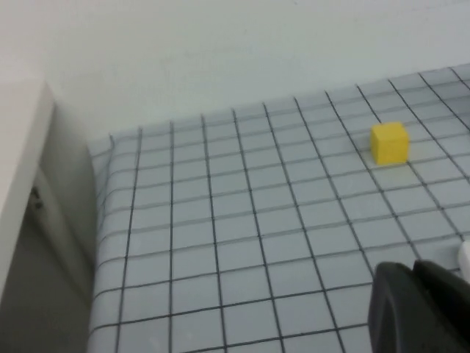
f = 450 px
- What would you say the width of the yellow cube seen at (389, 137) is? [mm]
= 47
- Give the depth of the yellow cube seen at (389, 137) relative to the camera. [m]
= 0.576
